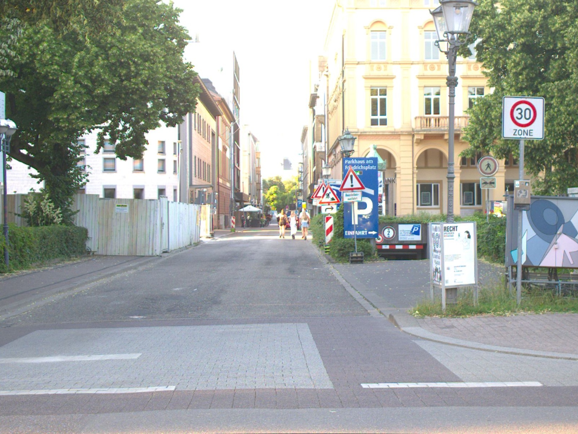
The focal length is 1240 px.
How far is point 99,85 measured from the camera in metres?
38.1

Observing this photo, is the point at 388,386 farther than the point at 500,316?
No

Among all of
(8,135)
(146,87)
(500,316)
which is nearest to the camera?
(500,316)

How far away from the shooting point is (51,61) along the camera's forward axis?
37628mm

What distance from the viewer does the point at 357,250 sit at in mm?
39101

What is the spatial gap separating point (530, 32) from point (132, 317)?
114 feet

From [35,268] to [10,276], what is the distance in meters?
3.41

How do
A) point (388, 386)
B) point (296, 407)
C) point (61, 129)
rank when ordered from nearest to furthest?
1. point (296, 407)
2. point (388, 386)
3. point (61, 129)

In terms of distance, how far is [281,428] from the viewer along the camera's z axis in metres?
8.19

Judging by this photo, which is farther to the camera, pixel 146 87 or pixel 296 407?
pixel 146 87

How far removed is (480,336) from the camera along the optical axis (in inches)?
580

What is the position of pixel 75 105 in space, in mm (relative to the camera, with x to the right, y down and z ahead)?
(-6894, -3560, 40025)

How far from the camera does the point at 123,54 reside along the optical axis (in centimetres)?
3915

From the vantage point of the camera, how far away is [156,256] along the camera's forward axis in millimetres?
41785

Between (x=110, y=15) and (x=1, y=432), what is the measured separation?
42.1 ft

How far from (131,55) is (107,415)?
30643mm

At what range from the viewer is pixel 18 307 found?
20.2 m

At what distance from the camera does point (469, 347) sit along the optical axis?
13.7 meters

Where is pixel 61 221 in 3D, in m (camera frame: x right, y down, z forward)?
(-7.82, 0.14, 42.68)

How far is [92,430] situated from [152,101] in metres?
39.2

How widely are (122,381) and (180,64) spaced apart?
30.4m

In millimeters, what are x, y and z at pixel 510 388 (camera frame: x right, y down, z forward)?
(1828, 1402, 10171)

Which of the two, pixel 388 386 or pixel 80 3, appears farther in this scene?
pixel 80 3
